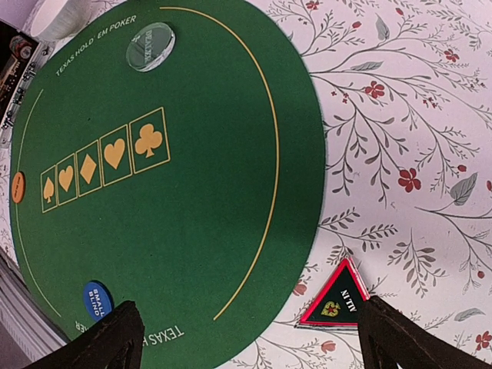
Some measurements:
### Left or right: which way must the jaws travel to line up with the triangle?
right

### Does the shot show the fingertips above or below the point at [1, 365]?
above

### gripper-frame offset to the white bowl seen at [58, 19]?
left: 0.263 m, up: 0.187 m and forward: 0.261 m

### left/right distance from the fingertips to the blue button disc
left: 0.161 m

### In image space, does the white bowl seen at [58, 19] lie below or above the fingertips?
above

